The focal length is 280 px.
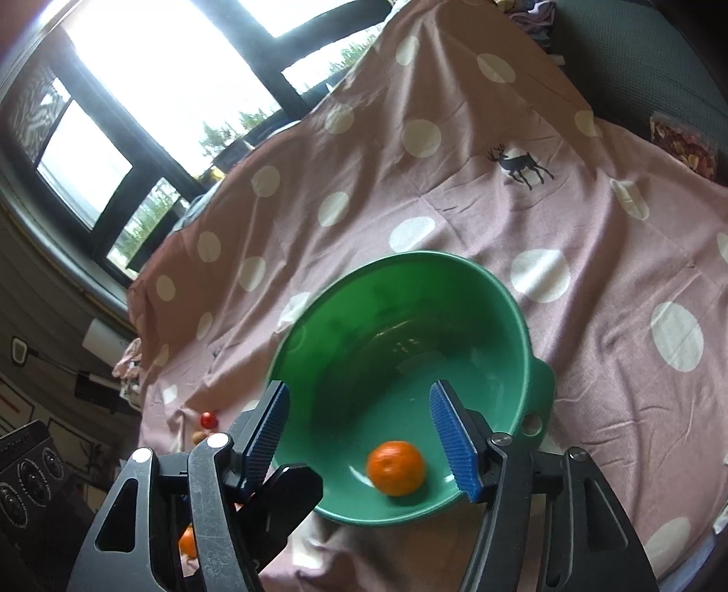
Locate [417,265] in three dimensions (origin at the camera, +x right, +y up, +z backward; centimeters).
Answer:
(4.5, 3.9, -22.7)

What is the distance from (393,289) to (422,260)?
0.049m

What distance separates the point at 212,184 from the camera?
1.082m

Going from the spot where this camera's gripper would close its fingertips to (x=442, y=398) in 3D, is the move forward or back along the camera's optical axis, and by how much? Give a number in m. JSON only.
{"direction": "back", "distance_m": 0.027}

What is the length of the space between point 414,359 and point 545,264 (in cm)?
16.3

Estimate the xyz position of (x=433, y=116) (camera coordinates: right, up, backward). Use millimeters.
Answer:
(115, 319, -367)

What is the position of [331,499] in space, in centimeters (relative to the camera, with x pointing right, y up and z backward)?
(-2.2, -12.8, -16.2)

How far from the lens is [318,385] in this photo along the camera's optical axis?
268 mm

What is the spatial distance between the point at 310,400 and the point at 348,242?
260 millimetres

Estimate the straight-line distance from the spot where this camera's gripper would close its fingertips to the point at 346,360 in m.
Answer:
0.154

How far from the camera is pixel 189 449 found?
1.135 feet

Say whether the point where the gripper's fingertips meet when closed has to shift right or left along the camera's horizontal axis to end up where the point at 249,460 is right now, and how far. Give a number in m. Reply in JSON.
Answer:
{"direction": "left", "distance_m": 0.035}

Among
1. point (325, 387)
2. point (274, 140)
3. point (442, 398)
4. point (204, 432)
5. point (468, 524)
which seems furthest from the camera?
point (274, 140)

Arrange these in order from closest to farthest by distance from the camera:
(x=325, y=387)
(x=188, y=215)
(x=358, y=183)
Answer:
(x=325, y=387)
(x=358, y=183)
(x=188, y=215)

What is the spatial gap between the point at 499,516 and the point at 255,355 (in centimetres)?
35.6

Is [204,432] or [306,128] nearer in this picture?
[204,432]

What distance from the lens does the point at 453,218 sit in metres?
0.338

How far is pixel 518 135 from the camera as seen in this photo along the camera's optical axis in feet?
1.025

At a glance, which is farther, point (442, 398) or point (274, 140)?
point (274, 140)

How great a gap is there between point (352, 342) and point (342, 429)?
3.45 inches

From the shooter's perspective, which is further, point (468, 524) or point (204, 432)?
point (204, 432)

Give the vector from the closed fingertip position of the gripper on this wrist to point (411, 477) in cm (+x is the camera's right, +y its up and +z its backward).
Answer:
(3.3, -7.9, -4.2)

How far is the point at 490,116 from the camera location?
31.9 cm

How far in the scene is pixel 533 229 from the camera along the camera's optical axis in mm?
265

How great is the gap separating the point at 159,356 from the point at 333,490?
26.97 inches

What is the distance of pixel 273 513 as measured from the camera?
67 mm

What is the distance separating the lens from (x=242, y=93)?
84.7 cm
